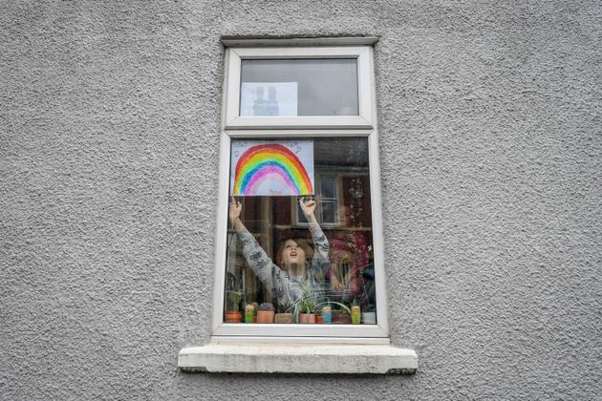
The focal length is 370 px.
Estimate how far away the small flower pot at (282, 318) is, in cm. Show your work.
Edge pixels: (274, 318), (293, 318)
True size ≈ 11.8 cm
Apparent size = 293 - 274 = 19 px
Depth = focal length × true size / apparent size = 370 × 11.8 / 19 = 229.8 cm
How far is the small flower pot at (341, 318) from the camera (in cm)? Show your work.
Edge pixels: (332, 318), (351, 318)
True size ≈ 12.1 cm
Apparent size = 351 - 332 = 19 px
Depth = focal length × true size / apparent size = 370 × 12.1 / 19 = 235.6 cm
